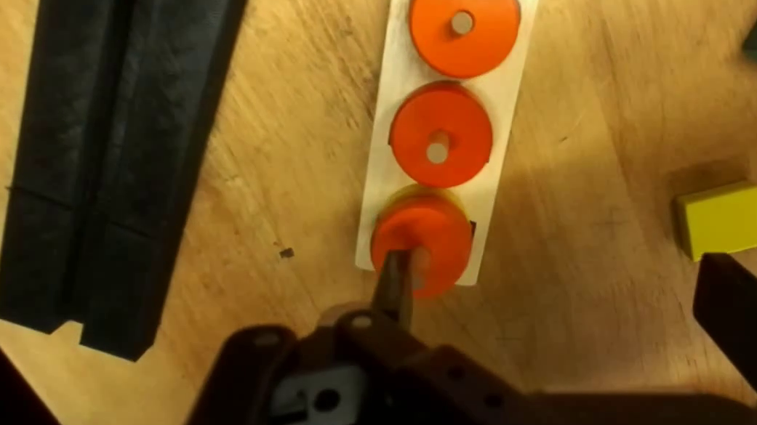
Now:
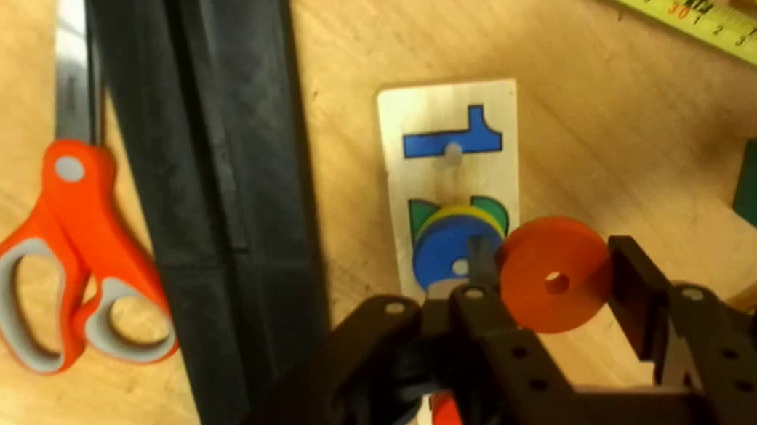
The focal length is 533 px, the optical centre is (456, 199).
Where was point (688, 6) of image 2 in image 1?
out of view
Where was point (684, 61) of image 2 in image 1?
out of view
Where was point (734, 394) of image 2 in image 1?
on the gripper
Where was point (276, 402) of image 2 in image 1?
on the gripper
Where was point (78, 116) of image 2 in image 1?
out of view
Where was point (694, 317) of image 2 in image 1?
on the gripper
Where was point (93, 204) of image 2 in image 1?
out of view
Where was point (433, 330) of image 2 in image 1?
on the gripper
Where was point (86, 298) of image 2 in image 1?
out of view
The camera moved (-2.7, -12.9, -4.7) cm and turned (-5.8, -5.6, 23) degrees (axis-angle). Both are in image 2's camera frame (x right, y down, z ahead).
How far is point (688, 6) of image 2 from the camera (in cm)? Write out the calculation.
Match in image 1: out of view, so can't triangulate
Depth ≈ 19.5 cm
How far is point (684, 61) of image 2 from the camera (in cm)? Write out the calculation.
Match in image 1: out of view, so can't triangulate
Depth ≈ 21.1 cm
